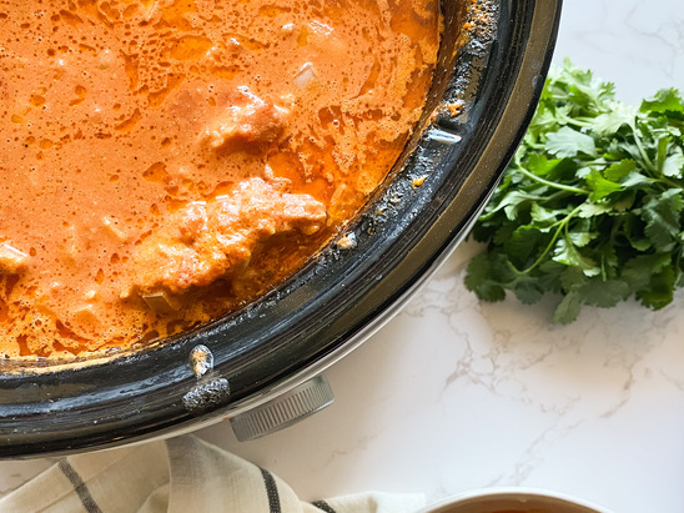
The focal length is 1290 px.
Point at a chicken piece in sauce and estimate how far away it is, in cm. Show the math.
Position in the image: (221, 235)
Edge pixels: (129, 292), (311, 197)
Size in the image = sqrt((311 - 129)^2 + (292 - 197)^2) = 205 px
Real size: about 8.2 cm
Depth = focal length * real size / size in the image = 1290 * 8.2 / 205 = 51.6 cm
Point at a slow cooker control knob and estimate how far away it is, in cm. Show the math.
Position in the image: (283, 410)
Edge pixels: (235, 432), (330, 388)
Size in the image = sqrt((330 - 235)^2 + (432 - 388)^2) = 105 px
Real size: about 4.6 cm
Depth = focal length * real size / size in the image = 1290 * 4.6 / 105 = 56.5 cm
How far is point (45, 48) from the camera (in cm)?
54.0
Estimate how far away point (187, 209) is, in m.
0.528
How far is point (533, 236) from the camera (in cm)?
60.1
